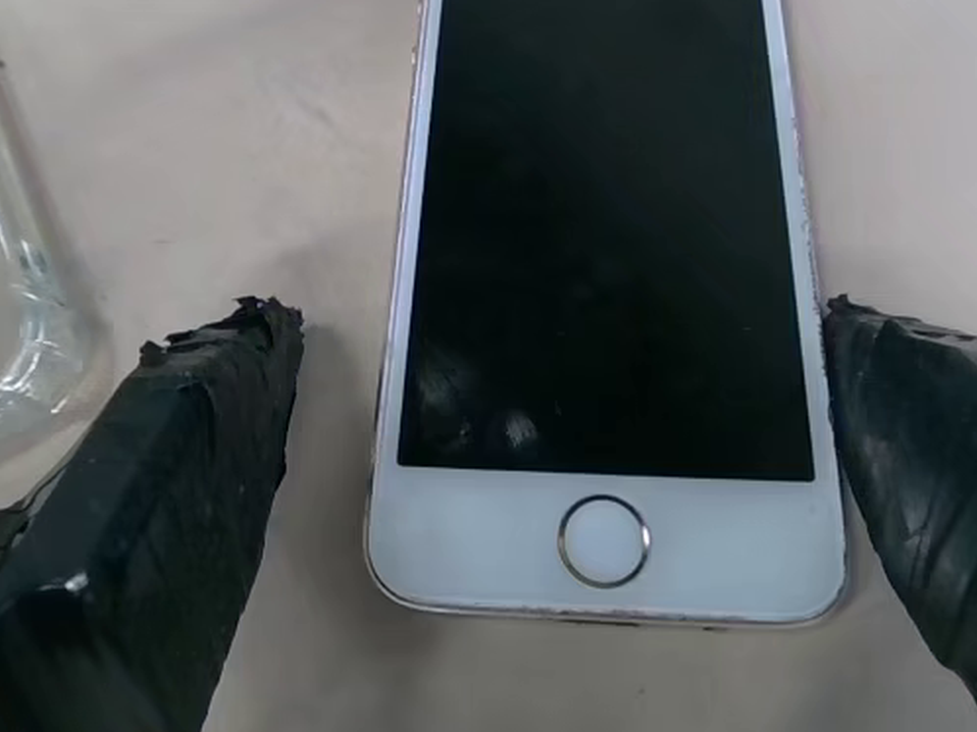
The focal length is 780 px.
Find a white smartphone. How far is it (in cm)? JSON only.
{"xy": [605, 446], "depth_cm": 9.5}
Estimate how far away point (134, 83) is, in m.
0.13
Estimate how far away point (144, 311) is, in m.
0.11
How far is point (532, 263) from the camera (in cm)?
10.5
